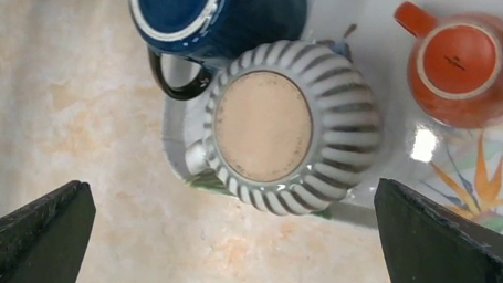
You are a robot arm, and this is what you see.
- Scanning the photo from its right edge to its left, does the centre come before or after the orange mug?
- After
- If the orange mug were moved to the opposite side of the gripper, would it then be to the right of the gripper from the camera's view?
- No
